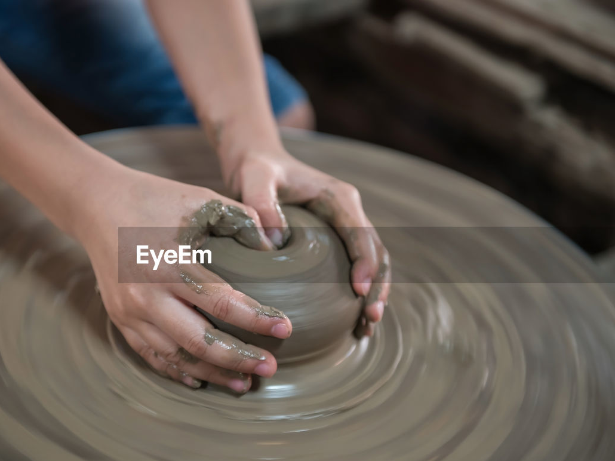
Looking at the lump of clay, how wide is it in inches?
5 inches
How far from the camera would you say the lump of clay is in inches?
30 inches
